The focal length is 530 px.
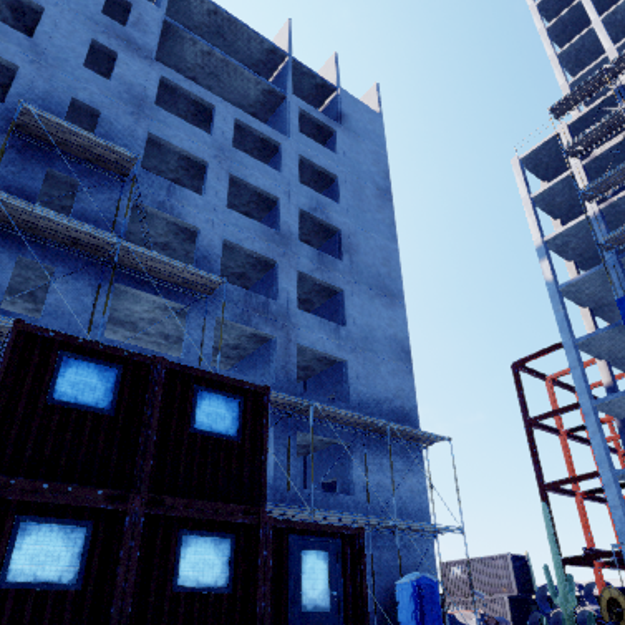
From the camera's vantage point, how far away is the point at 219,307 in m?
21.7

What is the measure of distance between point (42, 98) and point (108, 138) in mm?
2633

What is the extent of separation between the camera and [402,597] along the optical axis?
18.1 metres

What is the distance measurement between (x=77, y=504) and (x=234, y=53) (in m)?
32.0

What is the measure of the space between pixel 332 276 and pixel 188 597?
19684 mm

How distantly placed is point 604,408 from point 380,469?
51.8ft

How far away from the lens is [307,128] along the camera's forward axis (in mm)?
33744

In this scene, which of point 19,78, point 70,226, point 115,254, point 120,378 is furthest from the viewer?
point 19,78

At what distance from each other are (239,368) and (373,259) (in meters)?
9.89

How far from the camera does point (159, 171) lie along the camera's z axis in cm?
2613

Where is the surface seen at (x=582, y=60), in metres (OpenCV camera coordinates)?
(23.92, -22.28, 46.26)

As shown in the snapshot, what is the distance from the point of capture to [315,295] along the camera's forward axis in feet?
93.1

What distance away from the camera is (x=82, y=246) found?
18.5 metres

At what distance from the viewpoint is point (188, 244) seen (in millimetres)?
24607

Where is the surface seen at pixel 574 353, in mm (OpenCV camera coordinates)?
(15830, 2492, 31462)

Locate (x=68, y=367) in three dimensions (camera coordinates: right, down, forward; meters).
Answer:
(-4.07, 0.92, 9.04)

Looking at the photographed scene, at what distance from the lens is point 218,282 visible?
20.5 metres

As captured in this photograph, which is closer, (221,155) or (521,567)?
(221,155)

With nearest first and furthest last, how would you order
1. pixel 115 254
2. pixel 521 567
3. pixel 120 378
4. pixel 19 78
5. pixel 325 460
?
1. pixel 120 378
2. pixel 115 254
3. pixel 19 78
4. pixel 325 460
5. pixel 521 567

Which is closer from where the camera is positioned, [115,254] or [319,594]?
[319,594]

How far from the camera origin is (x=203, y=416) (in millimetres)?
10108

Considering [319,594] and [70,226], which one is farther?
[70,226]

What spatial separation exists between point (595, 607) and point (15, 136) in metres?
39.5
